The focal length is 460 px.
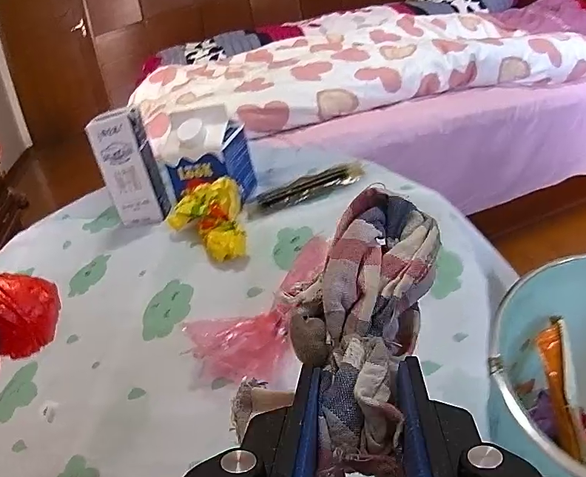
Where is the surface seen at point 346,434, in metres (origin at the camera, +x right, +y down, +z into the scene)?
(0.012, 0.047, 0.103)

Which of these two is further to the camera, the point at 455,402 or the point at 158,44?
the point at 158,44

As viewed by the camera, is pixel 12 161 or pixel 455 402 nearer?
pixel 455 402

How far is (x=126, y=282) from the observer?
0.41 m

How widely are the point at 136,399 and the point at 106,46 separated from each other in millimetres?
3463

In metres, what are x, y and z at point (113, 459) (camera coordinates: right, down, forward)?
(-0.114, 0.132, 0.243)

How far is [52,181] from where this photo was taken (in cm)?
285.6

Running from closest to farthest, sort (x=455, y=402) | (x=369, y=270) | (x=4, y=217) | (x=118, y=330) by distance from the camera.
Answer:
(x=369, y=270) < (x=455, y=402) < (x=118, y=330) < (x=4, y=217)

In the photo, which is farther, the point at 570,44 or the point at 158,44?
the point at 158,44

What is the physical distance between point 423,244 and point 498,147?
119.0 centimetres

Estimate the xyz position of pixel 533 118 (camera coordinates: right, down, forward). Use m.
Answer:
(0.680, -0.356, 1.152)

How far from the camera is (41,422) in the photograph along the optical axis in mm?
280

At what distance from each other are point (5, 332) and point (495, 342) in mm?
269

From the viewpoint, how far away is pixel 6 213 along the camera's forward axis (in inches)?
80.10

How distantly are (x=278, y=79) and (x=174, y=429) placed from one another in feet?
3.39

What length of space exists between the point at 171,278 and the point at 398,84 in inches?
36.75

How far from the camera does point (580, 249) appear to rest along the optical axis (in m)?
1.21

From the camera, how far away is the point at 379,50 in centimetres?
122.5

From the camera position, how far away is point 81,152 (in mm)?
3268

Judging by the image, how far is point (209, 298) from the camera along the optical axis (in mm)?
366

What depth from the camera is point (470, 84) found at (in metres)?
1.19

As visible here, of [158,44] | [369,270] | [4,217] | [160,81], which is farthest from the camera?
[158,44]

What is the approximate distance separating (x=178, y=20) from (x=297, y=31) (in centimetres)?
169.5
